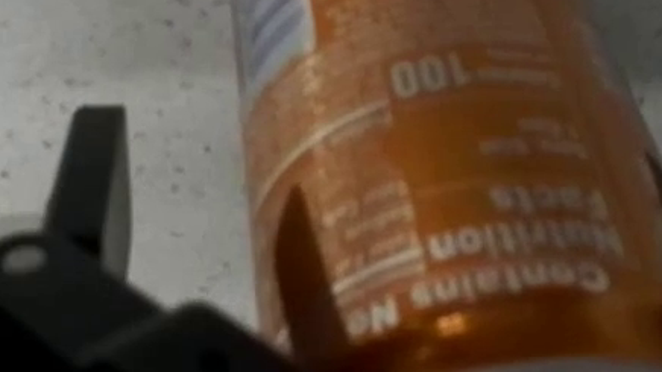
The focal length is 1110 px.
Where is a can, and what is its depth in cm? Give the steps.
Location: (435, 76)
Edge pixels: (241, 136), (633, 103)
Size in the image = √((633 − 241)² + (136 − 103)²) = 393 px
Actual size ≈ 5.3 cm
Depth = focal length × actual size / size in the image = 1110 × 5.3 / 393 = 15.0 cm
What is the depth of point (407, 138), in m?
0.13
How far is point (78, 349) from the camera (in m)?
0.10
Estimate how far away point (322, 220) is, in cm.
13.3
